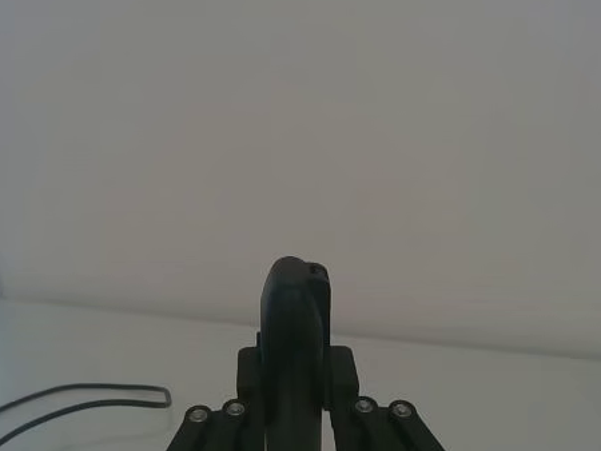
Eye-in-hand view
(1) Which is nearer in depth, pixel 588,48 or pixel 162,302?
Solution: pixel 588,48
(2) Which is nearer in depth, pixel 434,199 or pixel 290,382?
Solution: pixel 290,382
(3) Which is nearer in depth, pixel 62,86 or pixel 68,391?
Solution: pixel 68,391
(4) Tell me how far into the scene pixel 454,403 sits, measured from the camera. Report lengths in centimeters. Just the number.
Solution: 52.3
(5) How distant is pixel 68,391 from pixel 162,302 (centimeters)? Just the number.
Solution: 19.9
